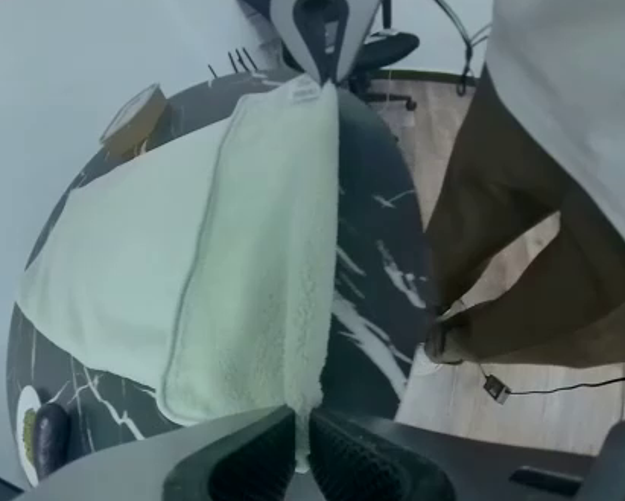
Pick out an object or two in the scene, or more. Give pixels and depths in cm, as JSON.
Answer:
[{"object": "towel", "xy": [248, 262], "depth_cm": 14.9}]

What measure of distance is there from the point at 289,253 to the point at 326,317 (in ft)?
0.15

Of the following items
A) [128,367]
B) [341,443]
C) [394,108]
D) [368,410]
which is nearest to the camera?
[341,443]

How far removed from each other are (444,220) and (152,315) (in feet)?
1.41

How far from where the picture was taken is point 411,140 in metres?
1.20

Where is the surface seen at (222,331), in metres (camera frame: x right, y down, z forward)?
(-0.057, 0.050, 0.132)

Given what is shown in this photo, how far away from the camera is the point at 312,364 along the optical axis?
107 millimetres

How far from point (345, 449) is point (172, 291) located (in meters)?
0.16

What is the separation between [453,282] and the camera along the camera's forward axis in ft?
1.61

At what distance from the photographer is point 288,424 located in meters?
0.08

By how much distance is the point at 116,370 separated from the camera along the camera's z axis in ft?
0.47

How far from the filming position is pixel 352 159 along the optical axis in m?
0.19

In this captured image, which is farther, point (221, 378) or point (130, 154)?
point (130, 154)

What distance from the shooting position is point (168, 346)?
135mm

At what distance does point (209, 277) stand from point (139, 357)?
89mm

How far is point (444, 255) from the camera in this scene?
16.72 inches

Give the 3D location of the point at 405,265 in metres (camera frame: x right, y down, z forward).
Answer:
(0.059, 0.008, 0.141)

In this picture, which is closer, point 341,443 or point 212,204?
point 341,443
